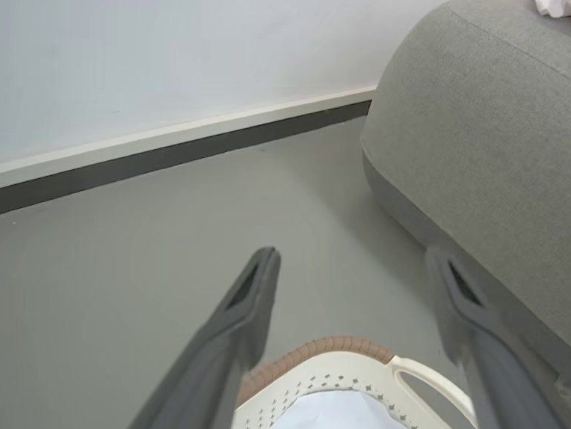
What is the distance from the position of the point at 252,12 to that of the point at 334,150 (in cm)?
28.7

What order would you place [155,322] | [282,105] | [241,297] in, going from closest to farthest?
[241,297] < [155,322] < [282,105]

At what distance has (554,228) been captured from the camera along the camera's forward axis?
33.4 centimetres

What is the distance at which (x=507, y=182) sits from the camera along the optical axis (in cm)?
36.3

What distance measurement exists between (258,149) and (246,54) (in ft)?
0.561

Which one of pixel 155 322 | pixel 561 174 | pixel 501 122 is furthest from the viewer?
pixel 155 322

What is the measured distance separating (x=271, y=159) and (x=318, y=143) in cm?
11.3

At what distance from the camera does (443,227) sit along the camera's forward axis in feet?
1.493

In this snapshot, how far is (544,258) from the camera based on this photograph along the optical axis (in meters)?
0.352

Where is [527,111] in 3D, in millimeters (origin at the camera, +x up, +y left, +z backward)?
(105, -241, -335)

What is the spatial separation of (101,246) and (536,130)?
0.527 metres

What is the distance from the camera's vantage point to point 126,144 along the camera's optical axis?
55.0cm

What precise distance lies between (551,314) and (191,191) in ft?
1.705

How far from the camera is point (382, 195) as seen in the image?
54.8 cm

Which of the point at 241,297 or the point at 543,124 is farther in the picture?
the point at 543,124

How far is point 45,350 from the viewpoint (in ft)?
1.338

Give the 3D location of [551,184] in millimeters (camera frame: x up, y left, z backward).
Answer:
(31, -263, -327)

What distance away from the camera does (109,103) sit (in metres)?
0.510

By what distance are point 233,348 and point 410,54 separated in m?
0.452

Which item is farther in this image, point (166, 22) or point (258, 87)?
point (258, 87)

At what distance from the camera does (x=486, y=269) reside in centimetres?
42.3

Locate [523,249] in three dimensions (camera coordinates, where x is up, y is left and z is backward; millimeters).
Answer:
(-39, -265, -370)
